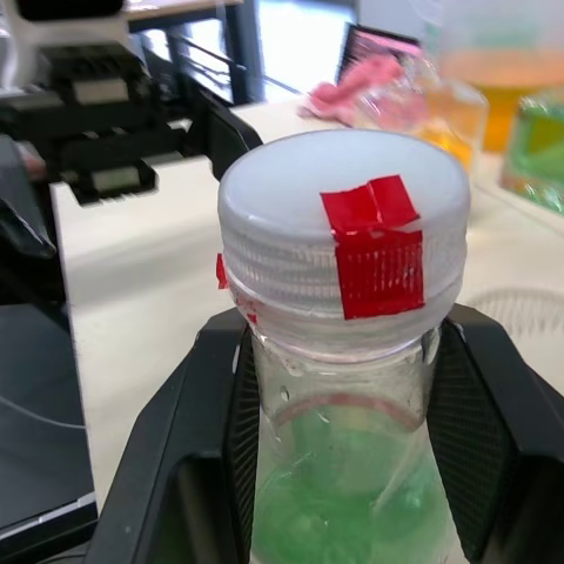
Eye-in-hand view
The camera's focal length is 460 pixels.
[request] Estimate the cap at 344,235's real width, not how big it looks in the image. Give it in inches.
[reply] 1.3 inches
